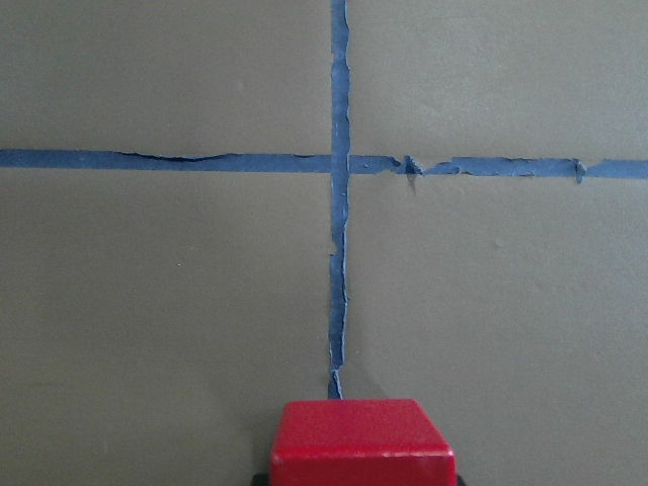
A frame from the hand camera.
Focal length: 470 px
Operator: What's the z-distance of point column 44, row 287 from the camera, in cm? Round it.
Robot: 24 cm
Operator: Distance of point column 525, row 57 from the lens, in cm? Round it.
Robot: 26 cm
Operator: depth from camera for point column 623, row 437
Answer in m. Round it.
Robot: 0.23 m
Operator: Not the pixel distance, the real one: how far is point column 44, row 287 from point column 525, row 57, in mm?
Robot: 281 mm
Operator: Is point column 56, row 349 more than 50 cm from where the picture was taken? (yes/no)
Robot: no
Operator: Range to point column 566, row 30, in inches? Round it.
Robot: 10 in
